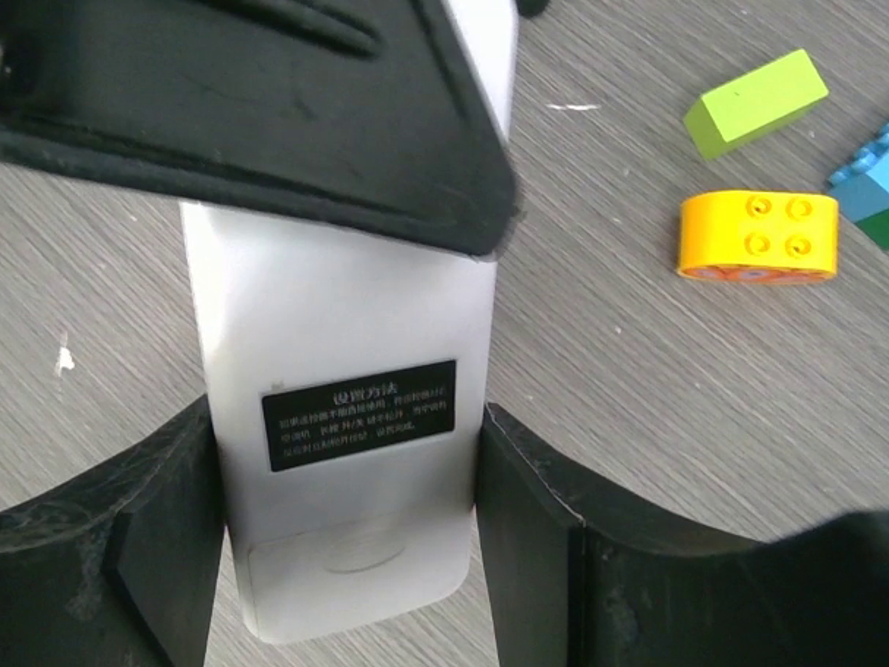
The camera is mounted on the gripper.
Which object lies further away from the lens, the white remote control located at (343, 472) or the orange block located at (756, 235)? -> The orange block is more distant.
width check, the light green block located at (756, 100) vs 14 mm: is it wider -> Yes
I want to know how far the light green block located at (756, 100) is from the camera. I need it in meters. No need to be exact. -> Close to 0.28 m.
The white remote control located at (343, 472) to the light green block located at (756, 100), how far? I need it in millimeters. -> Close to 276 mm.
